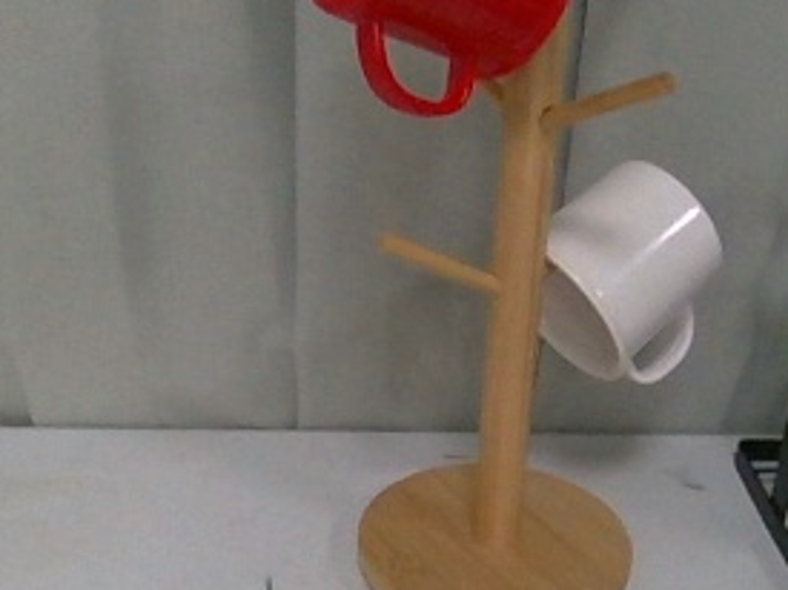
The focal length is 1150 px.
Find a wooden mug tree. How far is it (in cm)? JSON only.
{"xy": [488, 551], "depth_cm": 51.9}
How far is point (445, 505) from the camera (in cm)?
54.9
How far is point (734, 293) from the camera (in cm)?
56.4
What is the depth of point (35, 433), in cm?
62.6
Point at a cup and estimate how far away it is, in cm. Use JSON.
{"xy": [634, 244], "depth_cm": 45.9}
